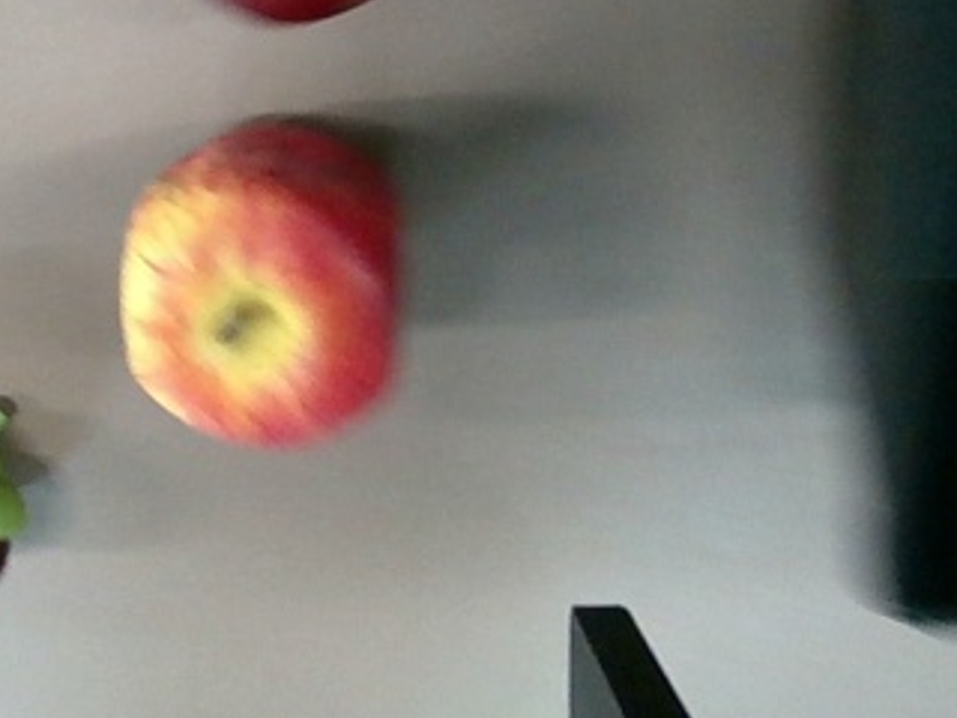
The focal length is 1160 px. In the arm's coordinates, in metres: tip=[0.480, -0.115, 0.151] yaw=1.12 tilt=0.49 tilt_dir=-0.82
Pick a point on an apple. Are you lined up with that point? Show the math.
Apple: pixel (261, 285)
Spot straight below the gripper: (355, 212)
Error right in the picture: about -0.017 m
Error up in the picture: about -0.008 m
Picture right, in the arm's axes = (cos(yaw), sin(yaw)) = (cos(1.12), sin(1.12)) = (0.436, 0.900)
Picture up, in the arm's axes = (-sin(yaw), cos(yaw)) = (-0.900, 0.436)
Move = error right * picture right + error up * picture up = -0.017 * (0.436, 0.900) + (-0.008) * (-0.900, 0.436) = (0.000, -0.019) m
Target = tip + move = (0.480, -0.115) + (0.000, -0.019) = (0.480, -0.134) m
Length of the move = sqrt(0.000^2 + (-0.019)^2) = 0.019 m
Lined up (within 0.02 m)? 0.019 < 0.02, so yes
